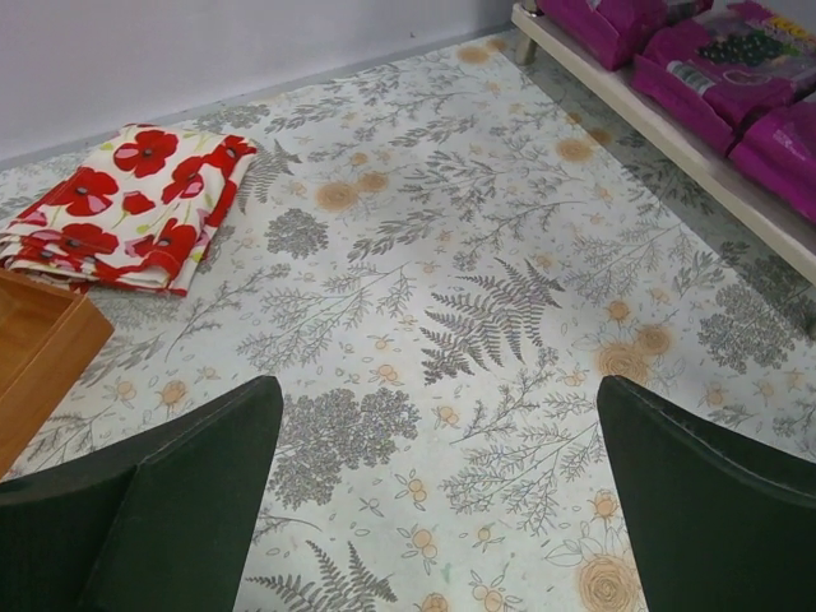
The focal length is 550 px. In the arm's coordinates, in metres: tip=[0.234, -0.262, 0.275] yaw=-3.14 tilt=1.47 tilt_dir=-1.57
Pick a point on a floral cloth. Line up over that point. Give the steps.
Floral cloth: pixel (119, 228)
Spot straight below the gripper: (418, 560)
Error right in the picture ≈ -0.271 m
Error up in the picture ≈ 0.256 m
Picture right, in the arm's axes = (cos(yaw), sin(yaw)) = (cos(-3.14), sin(-3.14)) = (-1.000, -0.002)
Picture up, in the arm's axes = (-sin(yaw), cos(yaw)) = (0.002, -1.000)
Move = error right · picture right + error up · picture up = -0.271 · (-1.000, -0.002) + 0.256 · (0.002, -1.000) = (0.272, -0.255) m
New position = tip + move = (0.234, -0.262) + (0.272, -0.255) = (0.506, -0.517) m
Distance to move = √(0.272² + (-0.255)²) = 0.373 m
Lined up to begin with (within 0.02 m)? 0.373 ≥ 0.02, so no
